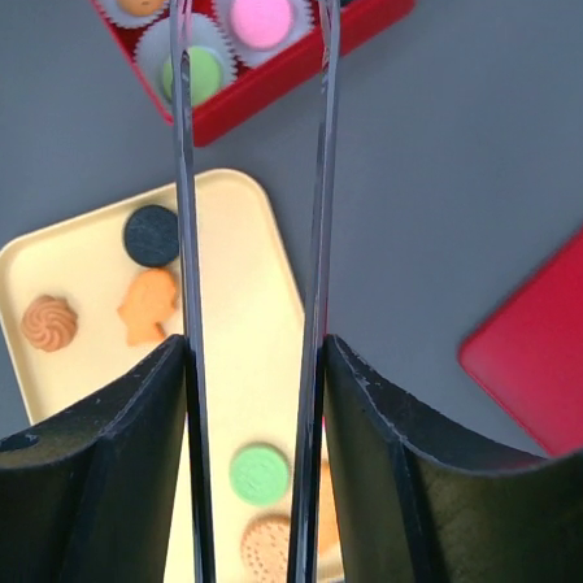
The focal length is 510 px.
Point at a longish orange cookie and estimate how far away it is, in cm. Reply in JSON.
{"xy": [147, 307], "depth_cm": 36.8}
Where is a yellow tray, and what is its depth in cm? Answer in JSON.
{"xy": [75, 259], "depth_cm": 38.8}
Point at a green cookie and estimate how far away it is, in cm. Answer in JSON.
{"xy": [205, 69], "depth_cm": 35.6}
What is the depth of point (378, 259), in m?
0.371
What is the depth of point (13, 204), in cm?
39.5
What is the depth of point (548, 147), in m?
0.360
